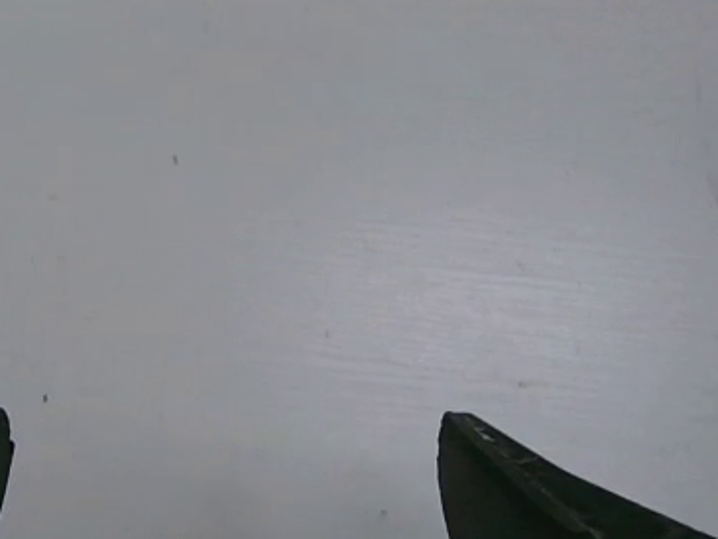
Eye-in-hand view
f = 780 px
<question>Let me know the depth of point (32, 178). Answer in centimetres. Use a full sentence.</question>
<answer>Point (32, 178) lies at roughly 34.3cm from the camera.</answer>
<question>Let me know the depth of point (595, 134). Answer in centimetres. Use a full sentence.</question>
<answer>Point (595, 134) lies at roughly 34.2cm from the camera.</answer>
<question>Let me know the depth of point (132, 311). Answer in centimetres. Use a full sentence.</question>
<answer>Point (132, 311) lies at roughly 32.3cm from the camera.</answer>
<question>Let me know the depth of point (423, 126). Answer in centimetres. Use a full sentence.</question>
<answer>Point (423, 126) lies at roughly 34.5cm from the camera.</answer>
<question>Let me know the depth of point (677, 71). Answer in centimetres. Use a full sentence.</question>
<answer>Point (677, 71) lies at roughly 35.0cm from the camera.</answer>
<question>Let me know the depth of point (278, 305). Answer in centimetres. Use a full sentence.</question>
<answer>Point (278, 305) lies at roughly 32.3cm from the camera.</answer>
